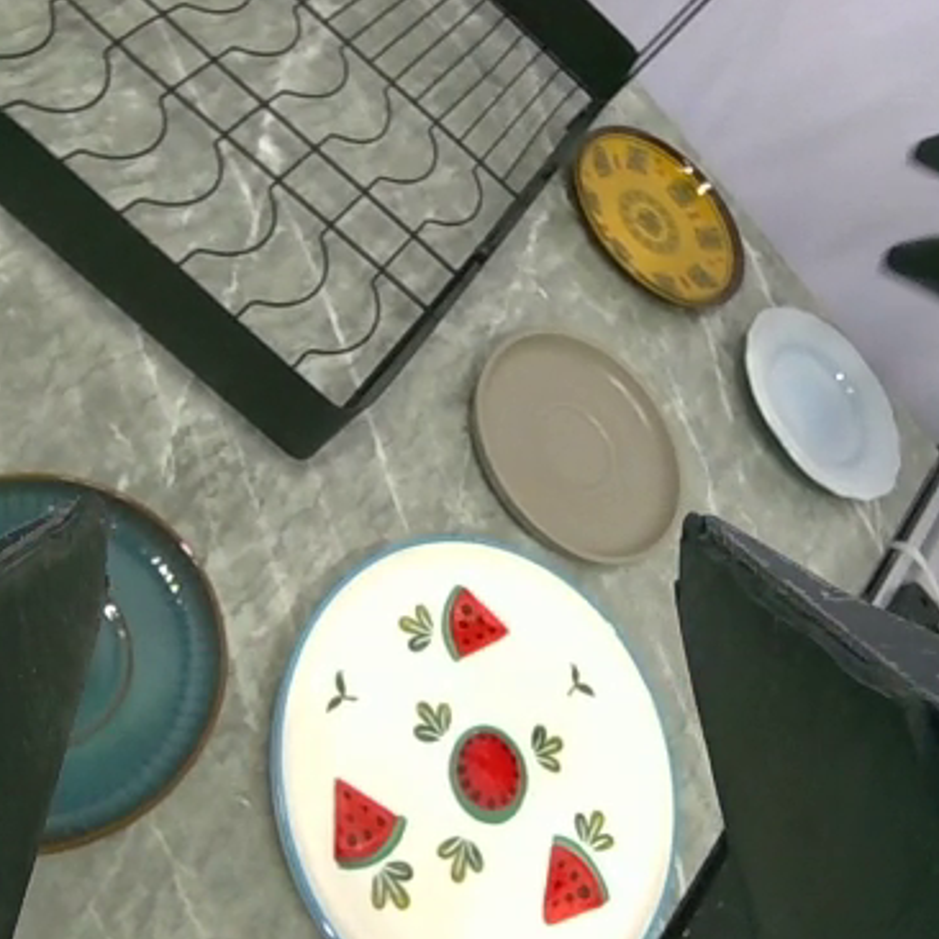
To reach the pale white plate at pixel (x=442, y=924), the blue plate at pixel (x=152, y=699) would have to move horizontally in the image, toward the right.
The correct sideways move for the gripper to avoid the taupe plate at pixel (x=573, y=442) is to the left.
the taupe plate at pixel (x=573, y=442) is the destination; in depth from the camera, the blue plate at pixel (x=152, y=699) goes farther
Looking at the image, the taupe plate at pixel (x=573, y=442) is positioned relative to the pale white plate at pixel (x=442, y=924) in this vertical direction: up.
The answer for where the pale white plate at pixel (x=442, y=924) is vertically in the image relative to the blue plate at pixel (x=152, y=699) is down.
